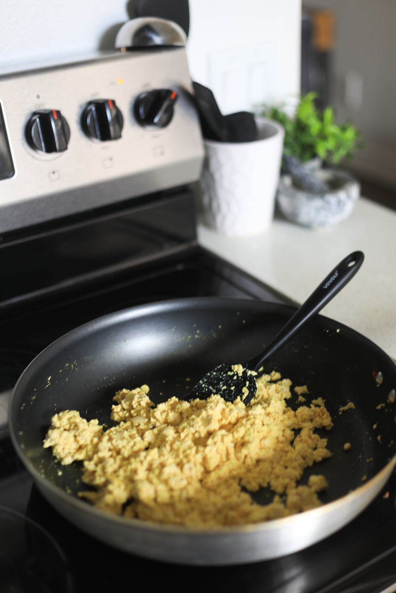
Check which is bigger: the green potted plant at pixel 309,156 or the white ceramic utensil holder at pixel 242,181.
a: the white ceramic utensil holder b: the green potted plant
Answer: b
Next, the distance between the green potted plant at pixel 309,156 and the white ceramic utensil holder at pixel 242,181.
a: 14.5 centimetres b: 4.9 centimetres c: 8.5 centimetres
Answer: a
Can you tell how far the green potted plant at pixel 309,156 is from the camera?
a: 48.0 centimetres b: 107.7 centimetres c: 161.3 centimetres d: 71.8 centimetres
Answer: b
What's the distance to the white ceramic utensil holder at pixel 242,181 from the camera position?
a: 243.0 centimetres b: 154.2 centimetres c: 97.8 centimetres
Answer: c
